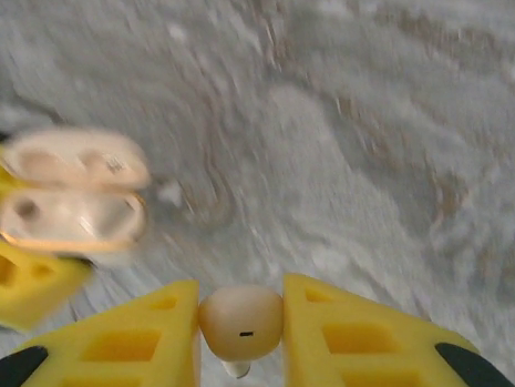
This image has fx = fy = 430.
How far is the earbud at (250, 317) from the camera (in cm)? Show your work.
Physical size: about 1.7 cm
Opposite edges: (210, 349), (279, 295)
Size in pixels = sqrt((279 - 210)^2 + (349 - 295)^2) = 88 px
Distance = focal length * physical size / size in pixels = 430 * 1.7 / 88 = 8.3 cm
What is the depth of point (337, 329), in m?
0.071
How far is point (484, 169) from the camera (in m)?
0.279
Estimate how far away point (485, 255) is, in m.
0.253
